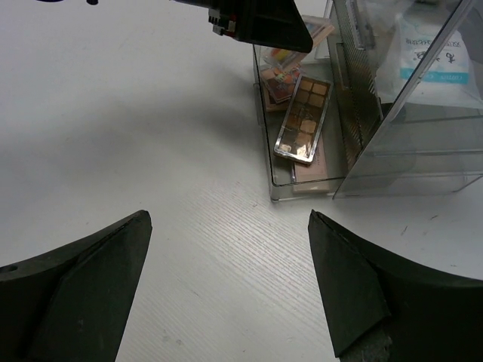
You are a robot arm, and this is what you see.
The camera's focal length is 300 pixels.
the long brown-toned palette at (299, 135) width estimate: 2.0 in.
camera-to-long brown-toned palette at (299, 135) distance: 15.2 in.
